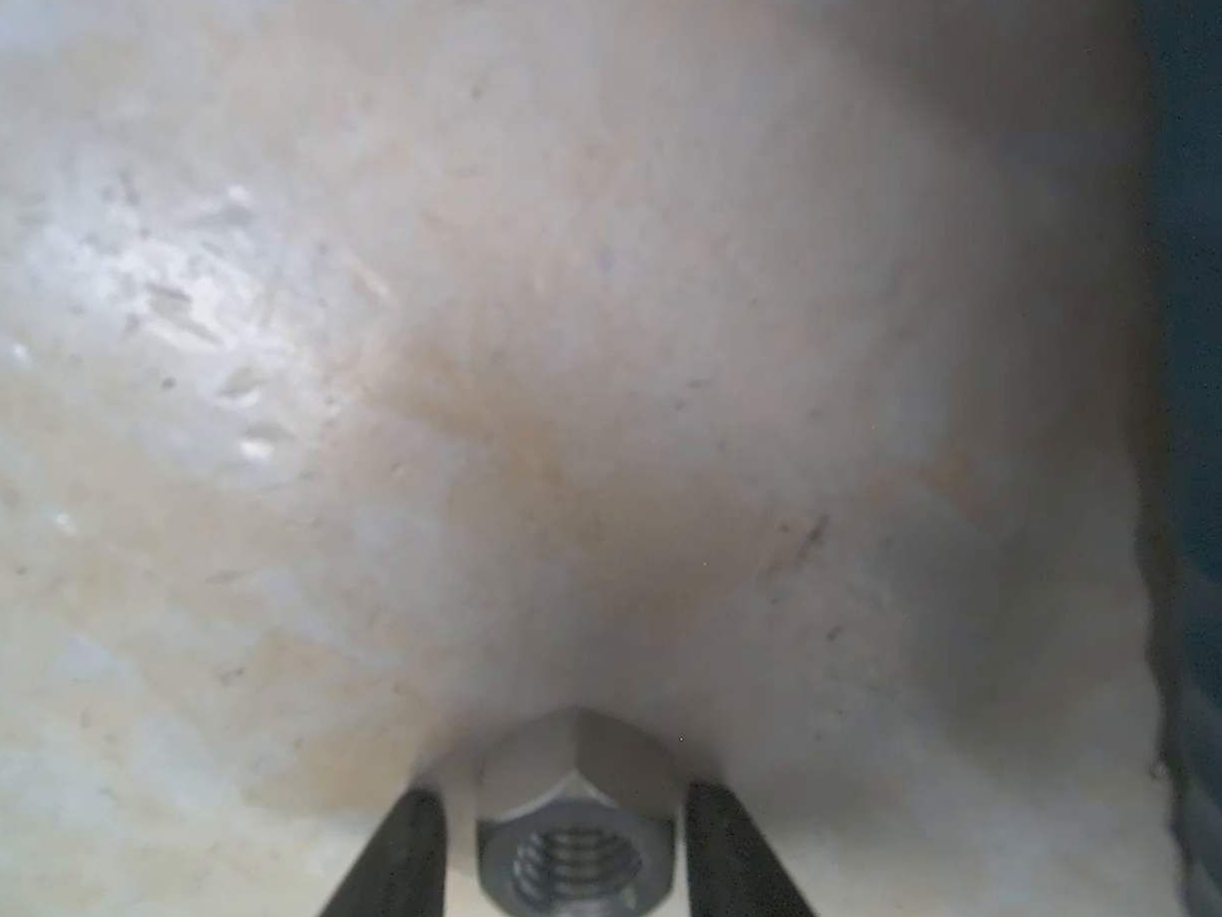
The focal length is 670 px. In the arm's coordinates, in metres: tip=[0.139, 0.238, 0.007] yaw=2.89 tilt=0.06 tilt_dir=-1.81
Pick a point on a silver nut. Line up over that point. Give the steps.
Silver nut: pixel (564, 861)
Going straight down, the gripper lands at: (573, 802)
Error right in the image ≈ -0.001 m
Error up in the image ≈ -0.002 m
Image right, in the arm's axes = (cos(yaw), sin(yaw)) = (cos(2.89), sin(2.89)) = (-0.969, 0.249)
Image up, in the arm's axes = (-sin(yaw), cos(yaw)) = (-0.249, -0.969)
Move = error right × image right + error up × image up = -0.001 × (-0.969, 0.249) + (-0.002) × (-0.249, -0.969) = (0.001, 0.002) m
New position = tip + move = (0.139, 0.238) + (0.001, 0.002) = (0.140, 0.240) m
Length of the move = √(0.001² + 0.002²) = 0.002 m
Lined up before moving (within 0.02 m)? 0.002 < 0.02, so yes
